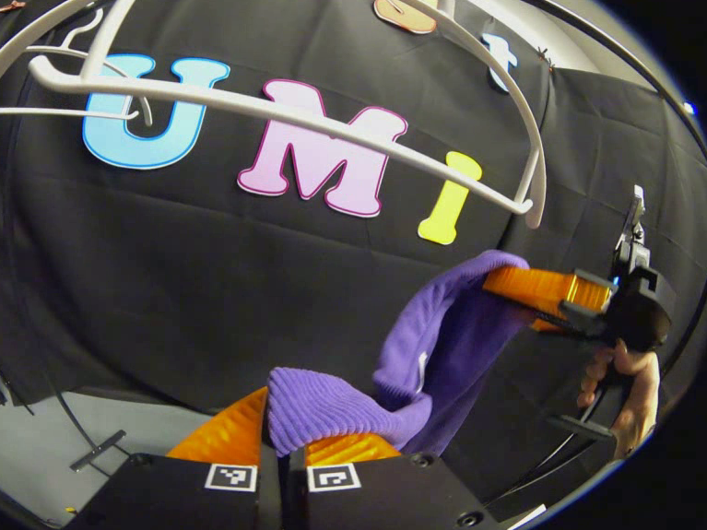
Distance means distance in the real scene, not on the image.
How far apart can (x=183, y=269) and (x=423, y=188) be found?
1.950ft

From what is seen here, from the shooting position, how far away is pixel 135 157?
0.439 m

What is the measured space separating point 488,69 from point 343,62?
1.514 feet

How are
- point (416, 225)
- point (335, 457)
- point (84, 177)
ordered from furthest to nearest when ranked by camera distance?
point (416, 225)
point (84, 177)
point (335, 457)

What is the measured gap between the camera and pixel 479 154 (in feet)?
2.359

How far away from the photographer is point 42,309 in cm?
44.6

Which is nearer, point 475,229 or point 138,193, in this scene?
point 138,193

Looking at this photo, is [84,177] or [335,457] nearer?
[335,457]

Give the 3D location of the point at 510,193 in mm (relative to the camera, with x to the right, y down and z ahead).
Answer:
(509, -240, 812)

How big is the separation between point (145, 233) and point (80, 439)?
916mm

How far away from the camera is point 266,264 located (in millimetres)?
616

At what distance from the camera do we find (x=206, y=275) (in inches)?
22.66

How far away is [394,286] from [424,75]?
0.620 m

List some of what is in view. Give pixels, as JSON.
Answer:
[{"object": "black rail", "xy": [577, 22]}]

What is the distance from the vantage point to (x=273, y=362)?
28.09 inches

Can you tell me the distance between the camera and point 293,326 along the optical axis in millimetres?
691

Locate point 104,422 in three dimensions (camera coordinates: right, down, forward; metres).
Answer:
(-0.827, 0.683, 0.618)

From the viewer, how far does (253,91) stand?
0.494m
